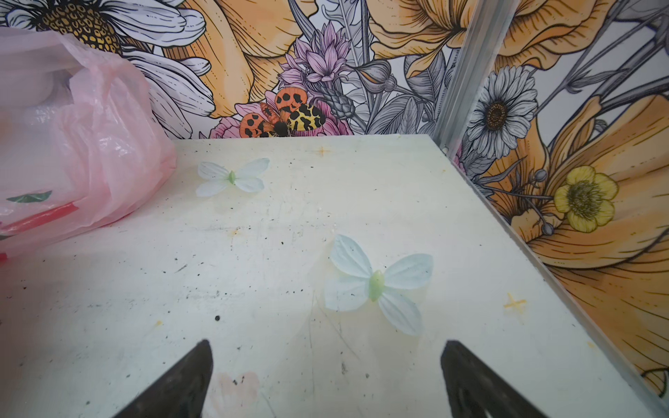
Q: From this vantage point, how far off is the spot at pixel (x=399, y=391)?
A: around 16.4 centimetres
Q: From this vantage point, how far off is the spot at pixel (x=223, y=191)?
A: around 30.9 centimetres
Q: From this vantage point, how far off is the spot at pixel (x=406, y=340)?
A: around 18.7 centimetres
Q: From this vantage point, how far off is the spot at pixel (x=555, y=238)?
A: around 28.4 centimetres
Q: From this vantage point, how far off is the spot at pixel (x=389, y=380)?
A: around 16.8 centimetres
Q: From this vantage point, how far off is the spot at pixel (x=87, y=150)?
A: around 21.8 centimetres
